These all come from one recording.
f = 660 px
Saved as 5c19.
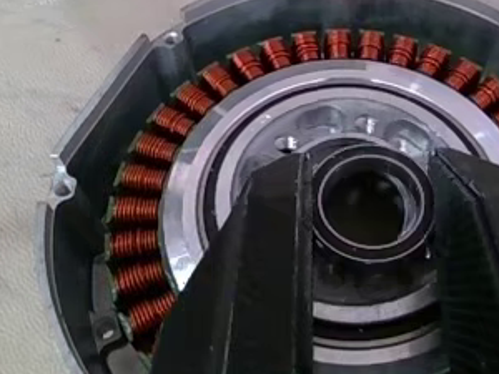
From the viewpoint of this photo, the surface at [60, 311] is 9.7 cm away.
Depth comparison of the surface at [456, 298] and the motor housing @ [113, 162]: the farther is the motor housing @ [113, 162].
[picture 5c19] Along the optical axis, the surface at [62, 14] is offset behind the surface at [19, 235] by 2.8 cm.
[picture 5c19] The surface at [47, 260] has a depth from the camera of 9.9 cm.
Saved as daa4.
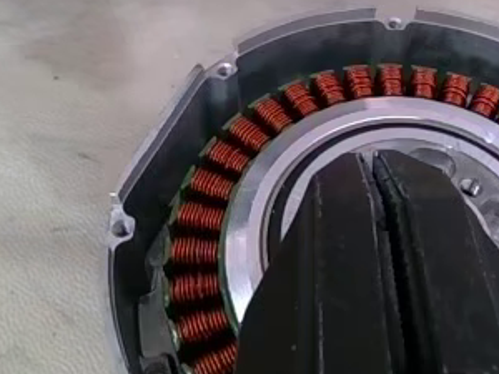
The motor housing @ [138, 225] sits 12.5 cm from the camera.
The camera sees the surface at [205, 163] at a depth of 12.8 cm.
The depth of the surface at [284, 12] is 14.5 cm.
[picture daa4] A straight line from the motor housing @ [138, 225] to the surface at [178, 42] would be 4.2 cm long.
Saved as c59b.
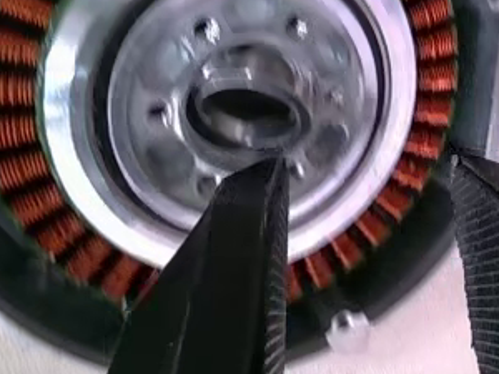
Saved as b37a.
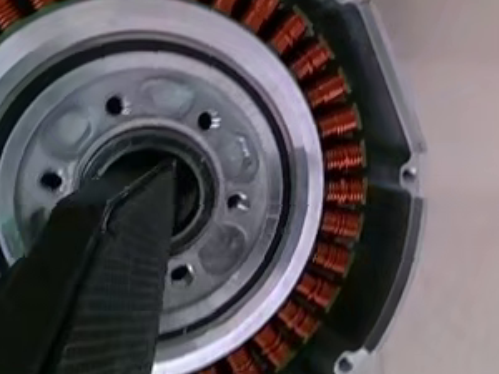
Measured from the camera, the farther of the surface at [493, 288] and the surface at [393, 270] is the surface at [493, 288].
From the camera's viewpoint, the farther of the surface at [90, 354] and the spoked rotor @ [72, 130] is the spoked rotor @ [72, 130].
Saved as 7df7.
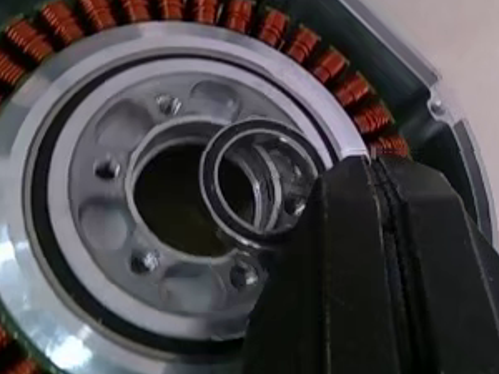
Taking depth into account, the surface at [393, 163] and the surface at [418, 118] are 1.7 cm apart.
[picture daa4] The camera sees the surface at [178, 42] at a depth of 14.3 cm.
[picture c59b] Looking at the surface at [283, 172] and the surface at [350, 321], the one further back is the surface at [350, 321].
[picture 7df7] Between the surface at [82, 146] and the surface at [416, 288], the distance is 5.1 cm.
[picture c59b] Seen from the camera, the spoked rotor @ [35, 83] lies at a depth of 9.7 cm.
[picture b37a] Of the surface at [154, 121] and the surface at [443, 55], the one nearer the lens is the surface at [154, 121].
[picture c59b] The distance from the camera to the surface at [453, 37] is 10.6 cm.
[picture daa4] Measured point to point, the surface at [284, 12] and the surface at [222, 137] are 3.5 cm apart.
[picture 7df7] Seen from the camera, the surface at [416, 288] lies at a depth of 6.3 cm.
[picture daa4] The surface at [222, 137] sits 13.1 cm from the camera.
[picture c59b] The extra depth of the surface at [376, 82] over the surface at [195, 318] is 4.1 cm.
